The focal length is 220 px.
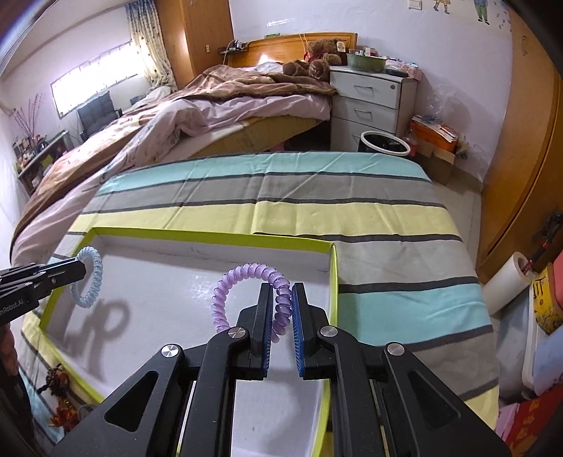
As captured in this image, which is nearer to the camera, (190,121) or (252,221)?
(252,221)

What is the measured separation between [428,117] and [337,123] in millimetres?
596

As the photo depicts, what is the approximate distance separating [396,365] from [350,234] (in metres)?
0.150

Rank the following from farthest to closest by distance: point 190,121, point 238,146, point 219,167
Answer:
point 238,146, point 190,121, point 219,167

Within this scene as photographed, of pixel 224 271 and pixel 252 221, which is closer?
pixel 224 271

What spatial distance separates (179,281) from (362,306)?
5.95 inches

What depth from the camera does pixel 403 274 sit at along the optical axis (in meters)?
0.157

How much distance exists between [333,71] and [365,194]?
1044 millimetres

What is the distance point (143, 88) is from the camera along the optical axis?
1818 millimetres

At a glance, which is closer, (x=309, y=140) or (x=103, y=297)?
(x=103, y=297)

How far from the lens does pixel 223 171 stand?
286 millimetres

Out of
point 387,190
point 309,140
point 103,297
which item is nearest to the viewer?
point 103,297

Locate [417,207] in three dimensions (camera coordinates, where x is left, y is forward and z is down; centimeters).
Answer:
(-15.4, 20.5, -3.1)

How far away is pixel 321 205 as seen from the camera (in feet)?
0.730

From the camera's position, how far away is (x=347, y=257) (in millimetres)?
176

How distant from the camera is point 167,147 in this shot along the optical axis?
638 millimetres

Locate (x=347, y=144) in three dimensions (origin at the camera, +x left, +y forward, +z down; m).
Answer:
(-0.393, 1.128, -0.529)

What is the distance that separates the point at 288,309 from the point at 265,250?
59mm

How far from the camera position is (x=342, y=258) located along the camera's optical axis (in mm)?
176

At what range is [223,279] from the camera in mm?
134

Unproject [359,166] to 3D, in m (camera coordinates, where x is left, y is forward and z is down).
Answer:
(-0.105, 0.263, -0.092)

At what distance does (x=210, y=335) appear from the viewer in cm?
13.9

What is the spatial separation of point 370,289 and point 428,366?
0.078 metres
